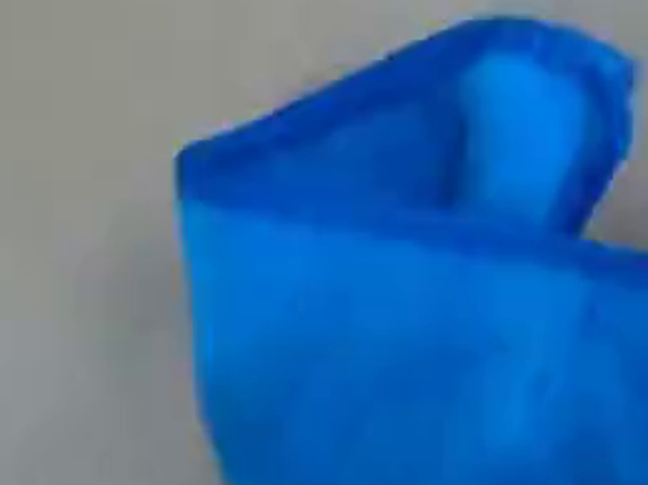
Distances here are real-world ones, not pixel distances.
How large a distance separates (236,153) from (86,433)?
68 mm

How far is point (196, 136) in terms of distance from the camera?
18.0 cm

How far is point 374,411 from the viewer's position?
0.142 metres

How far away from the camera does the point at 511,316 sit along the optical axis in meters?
0.138

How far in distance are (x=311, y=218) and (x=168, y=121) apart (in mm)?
47

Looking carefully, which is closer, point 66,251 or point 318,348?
point 318,348

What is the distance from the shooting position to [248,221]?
14.7 cm

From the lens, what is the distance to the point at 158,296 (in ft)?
0.609

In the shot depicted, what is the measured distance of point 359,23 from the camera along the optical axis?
172mm

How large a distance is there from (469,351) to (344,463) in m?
0.025

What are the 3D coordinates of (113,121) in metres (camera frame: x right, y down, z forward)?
(-0.036, -0.021, 0.182)

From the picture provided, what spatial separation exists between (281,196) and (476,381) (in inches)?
1.59

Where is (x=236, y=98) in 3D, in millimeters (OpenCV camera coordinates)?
(-15, -25, 178)

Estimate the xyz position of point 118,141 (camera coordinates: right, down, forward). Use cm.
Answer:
(-3.5, -1.8, 18.2)

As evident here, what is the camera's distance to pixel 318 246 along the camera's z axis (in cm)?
14.5

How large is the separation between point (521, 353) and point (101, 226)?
0.085 metres

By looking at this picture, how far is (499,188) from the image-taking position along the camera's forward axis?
0.486 feet

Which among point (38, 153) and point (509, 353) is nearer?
point (509, 353)

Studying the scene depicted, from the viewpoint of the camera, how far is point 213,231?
149 millimetres

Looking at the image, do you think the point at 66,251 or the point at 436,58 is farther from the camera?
the point at 66,251

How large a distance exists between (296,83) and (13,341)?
0.072 metres
